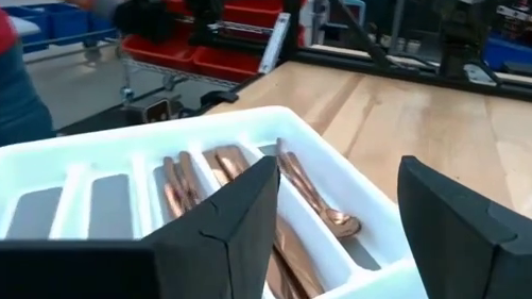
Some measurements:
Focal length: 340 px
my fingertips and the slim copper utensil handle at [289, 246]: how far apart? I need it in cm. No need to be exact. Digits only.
20
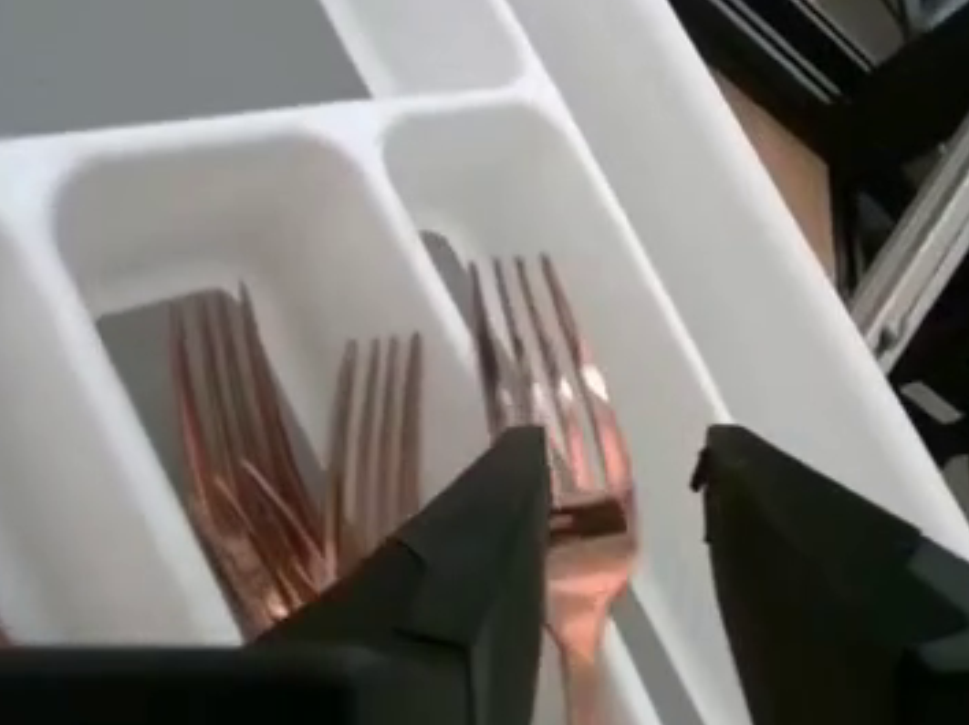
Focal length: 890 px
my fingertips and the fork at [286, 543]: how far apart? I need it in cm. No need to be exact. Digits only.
7
